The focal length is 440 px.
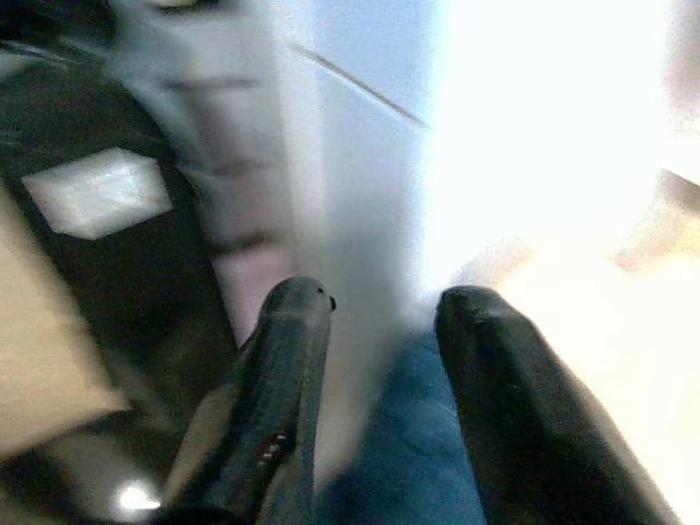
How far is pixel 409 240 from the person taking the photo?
0.233 metres

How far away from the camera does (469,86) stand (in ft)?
0.577

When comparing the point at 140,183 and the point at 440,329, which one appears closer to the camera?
the point at 440,329

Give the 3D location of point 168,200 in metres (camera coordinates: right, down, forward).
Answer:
(-0.146, -0.044, 0.356)

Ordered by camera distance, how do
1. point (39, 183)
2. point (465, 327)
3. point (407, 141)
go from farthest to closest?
point (39, 183) → point (407, 141) → point (465, 327)

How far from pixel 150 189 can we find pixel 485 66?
268 mm

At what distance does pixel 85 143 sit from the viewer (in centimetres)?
29.9

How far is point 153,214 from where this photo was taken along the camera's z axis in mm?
353

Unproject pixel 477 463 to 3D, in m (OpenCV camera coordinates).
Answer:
(0.021, 0.035, 0.074)

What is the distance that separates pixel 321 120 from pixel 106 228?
193mm

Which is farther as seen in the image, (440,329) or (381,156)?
(381,156)

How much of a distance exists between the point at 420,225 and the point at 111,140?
22.8 centimetres

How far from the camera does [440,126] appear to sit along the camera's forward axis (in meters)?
0.183

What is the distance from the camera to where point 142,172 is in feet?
1.086

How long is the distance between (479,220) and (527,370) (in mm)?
183

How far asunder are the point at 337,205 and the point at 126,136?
0.525ft

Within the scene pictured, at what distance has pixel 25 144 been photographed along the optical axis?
11.06 inches

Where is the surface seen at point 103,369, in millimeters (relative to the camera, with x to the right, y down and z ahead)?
(-238, 109, 426)

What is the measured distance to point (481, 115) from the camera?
18.9 centimetres

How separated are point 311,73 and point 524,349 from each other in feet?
0.727

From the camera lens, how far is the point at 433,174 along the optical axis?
7.91 inches

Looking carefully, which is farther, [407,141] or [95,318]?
[95,318]

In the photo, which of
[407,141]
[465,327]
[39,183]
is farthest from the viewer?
[39,183]
